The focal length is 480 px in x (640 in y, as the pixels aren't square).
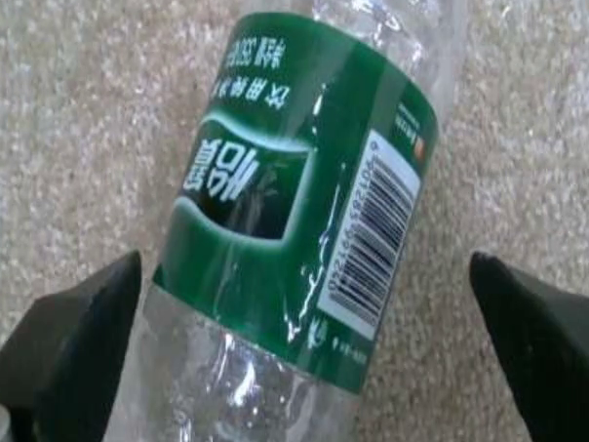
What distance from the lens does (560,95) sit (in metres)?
0.21

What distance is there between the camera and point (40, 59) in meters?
0.19

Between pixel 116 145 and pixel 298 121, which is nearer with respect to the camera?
pixel 298 121

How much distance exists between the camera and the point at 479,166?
0.21m

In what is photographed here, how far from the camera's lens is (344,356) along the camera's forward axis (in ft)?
0.44

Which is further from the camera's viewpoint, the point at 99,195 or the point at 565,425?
the point at 99,195

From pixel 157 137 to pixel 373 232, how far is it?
10.2 centimetres

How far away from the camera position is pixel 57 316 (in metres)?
0.10

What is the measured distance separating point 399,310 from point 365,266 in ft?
0.21

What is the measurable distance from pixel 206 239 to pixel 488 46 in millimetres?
150

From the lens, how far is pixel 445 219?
0.20 metres

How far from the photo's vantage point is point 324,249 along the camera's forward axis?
12.9cm

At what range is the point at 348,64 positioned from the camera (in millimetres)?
133

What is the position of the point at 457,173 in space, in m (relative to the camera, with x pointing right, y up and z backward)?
(0.069, 0.015, -0.206)

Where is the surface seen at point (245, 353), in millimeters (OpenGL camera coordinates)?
(-13, -27, -125)

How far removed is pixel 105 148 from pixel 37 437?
130mm

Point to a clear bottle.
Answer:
(286, 261)
